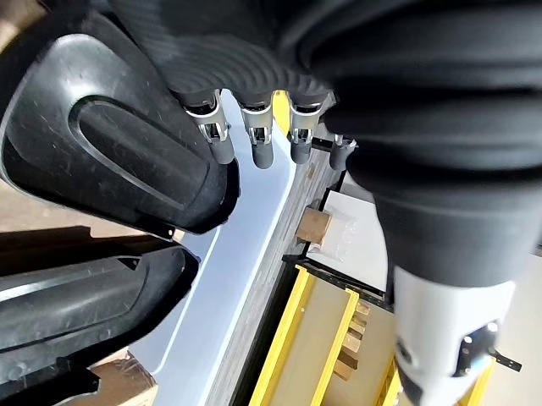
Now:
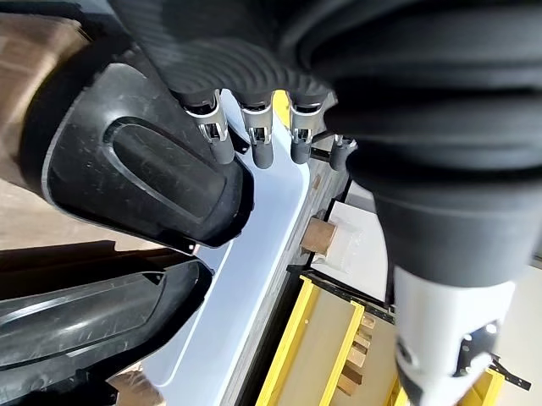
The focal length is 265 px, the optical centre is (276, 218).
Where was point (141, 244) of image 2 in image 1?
[119, 229]
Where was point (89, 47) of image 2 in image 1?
[47, 17]
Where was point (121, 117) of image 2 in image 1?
[88, 95]
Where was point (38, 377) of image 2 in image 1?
[15, 365]
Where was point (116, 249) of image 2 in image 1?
[92, 235]
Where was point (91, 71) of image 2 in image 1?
[45, 41]
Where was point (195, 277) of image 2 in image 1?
[181, 264]
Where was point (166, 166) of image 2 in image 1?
[141, 148]
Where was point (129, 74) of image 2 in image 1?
[94, 46]
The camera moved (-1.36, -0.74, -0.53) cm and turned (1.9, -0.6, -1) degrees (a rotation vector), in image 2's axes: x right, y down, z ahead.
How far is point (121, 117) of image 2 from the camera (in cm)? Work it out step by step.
Match in image 1: (88, 95)
Lens distortion: small
With the camera's turn undone = (88, 95) rotated by (-1.9, 0.6, 1) degrees = (97, 103)
Shift in x = 97 - 121 = -24 px
Pixels from centre = 97 - 276 = -179 px
Depth = (focal length * move right - pixels from centre * move ahead) / shift = (265 * (-1.36) - (-179) * (-0.53)) / (-24) = (-360.4 - 94.87) / (-24) = -455.27 / (-24) = 19.0 cm
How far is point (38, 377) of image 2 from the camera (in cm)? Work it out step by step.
Match in image 1: (15, 365)
Lens distortion: small
With the camera's turn undone = (15, 365) rotated by (-1.9, 0.6, 1) degrees = (13, 370)
Shift in x = 13 - 38 = -25 px
Pixels from centre = 13 - 276 = -263 px
Depth = (focal length * move right - pixels from centre * move ahead) / shift = (265 * (-1.36) - (-263) * (-0.53)) / (-25) = (-360.4 - 139.39) / (-25) = -499.79 / (-25) = 20.0 cm
